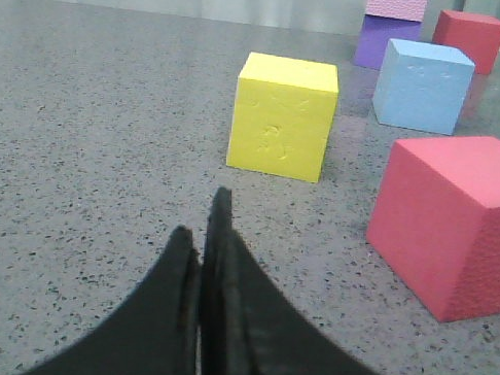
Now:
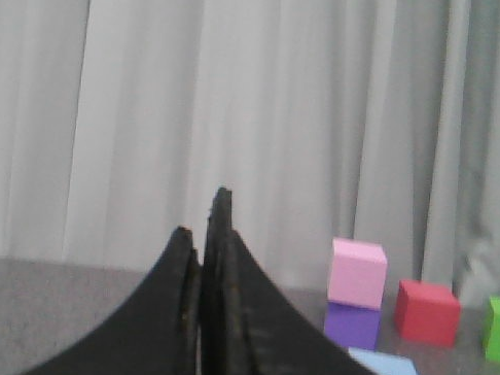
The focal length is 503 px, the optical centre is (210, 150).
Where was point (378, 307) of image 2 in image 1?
[419, 20]
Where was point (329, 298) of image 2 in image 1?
[367, 11]
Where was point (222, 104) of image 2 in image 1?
out of view
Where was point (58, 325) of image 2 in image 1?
[76, 40]
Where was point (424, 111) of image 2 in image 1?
out of view
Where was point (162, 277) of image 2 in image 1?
on the gripper
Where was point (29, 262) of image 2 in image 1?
[40, 0]
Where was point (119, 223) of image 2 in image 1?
out of view
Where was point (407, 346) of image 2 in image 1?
hidden
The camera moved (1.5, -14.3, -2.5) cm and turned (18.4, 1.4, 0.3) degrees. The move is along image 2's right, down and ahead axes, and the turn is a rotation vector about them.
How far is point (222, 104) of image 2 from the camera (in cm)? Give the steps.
Same point in image 1: out of view, so can't triangulate
Depth by eye ≈ 76.1 cm
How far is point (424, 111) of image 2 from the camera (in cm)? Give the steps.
Same point in image 1: out of view, so can't triangulate
Depth by eye ≈ 76.3 cm
